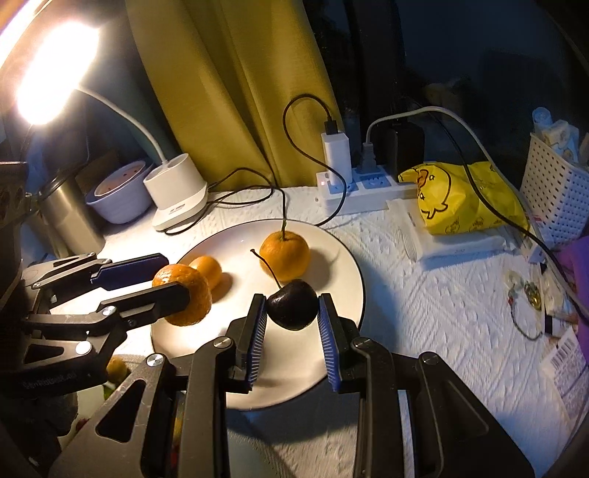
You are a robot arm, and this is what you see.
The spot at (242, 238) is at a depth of 9.1 inches.
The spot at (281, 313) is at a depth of 4.4 inches.
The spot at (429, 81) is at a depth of 8.9 inches.
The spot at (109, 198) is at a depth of 10.8 inches.
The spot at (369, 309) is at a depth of 6.6 inches.
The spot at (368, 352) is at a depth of 2.8 inches.
